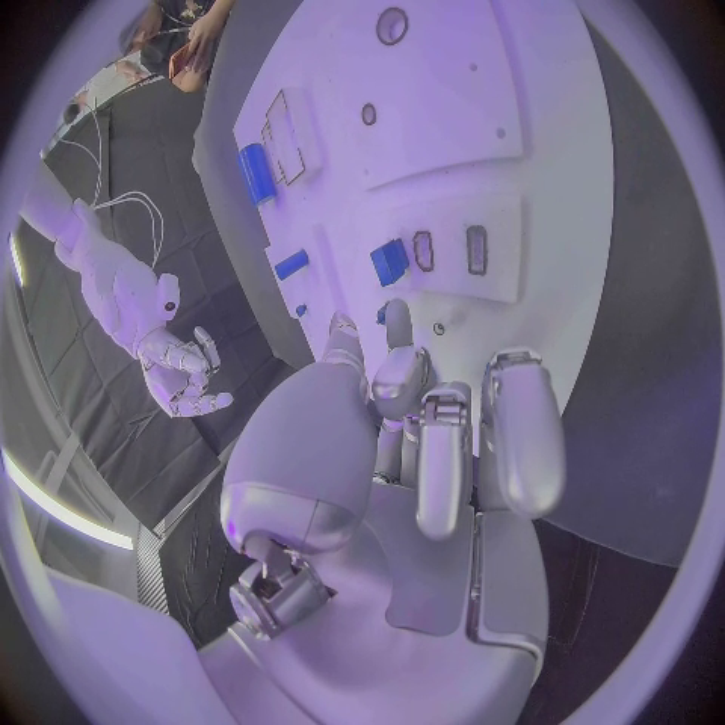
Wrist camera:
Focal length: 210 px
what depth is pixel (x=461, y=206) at 3.8 inches
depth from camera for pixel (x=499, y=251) 3.7 inches
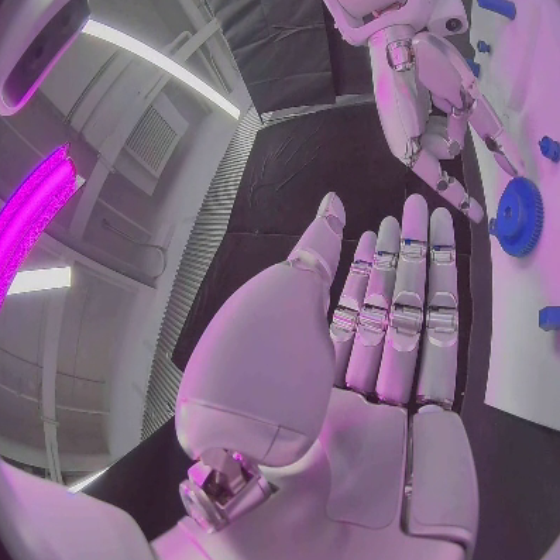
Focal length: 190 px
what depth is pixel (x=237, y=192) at 52.1 inches
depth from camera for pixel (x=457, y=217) 19.9 inches
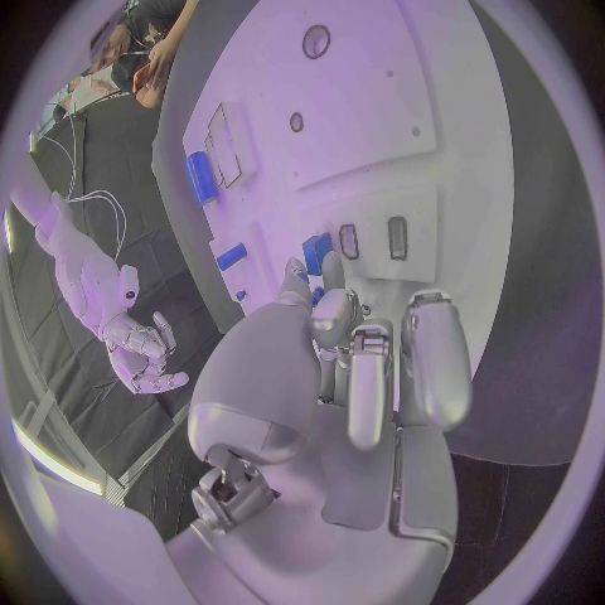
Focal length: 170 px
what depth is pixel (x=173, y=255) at 33.4 inches
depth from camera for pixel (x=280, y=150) 4.9 inches
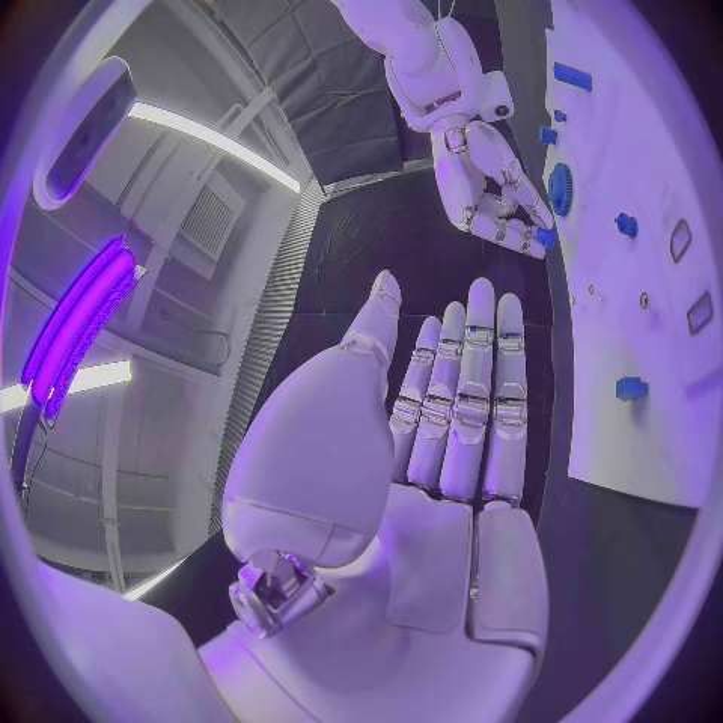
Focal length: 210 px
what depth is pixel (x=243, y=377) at 52.7 inches
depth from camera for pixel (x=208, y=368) 56.4 inches
